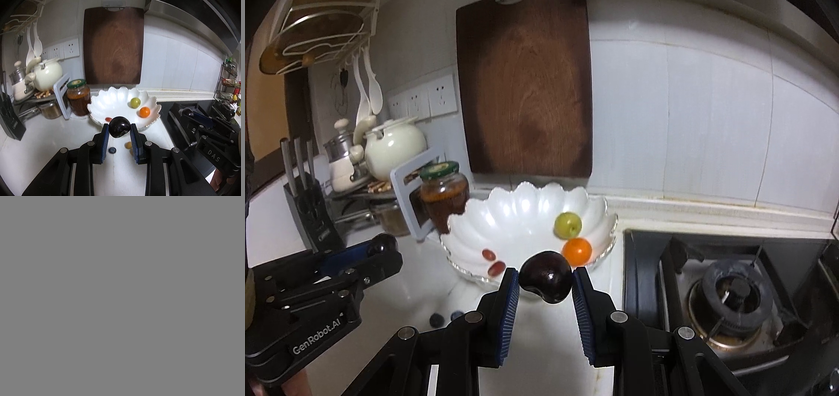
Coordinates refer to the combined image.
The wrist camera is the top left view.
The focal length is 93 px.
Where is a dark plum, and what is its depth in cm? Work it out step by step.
Location: (119, 127)
Edge pixels: (113, 117), (124, 135)
Apparent span = √((124 − 113)² + (135 − 117)²) = 21 px
Actual span ≈ 2.6 cm
Depth = focal length × actual span / apparent span = 93 × 2.6 / 21 = 11.5 cm
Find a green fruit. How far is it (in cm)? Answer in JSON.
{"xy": [135, 102], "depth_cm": 40.3}
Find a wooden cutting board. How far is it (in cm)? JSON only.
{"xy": [112, 45], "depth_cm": 34.4}
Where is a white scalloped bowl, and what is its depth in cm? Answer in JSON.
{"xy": [99, 104], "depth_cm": 40.7}
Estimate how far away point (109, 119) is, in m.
0.342
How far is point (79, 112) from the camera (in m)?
0.368
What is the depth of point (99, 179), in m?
0.177
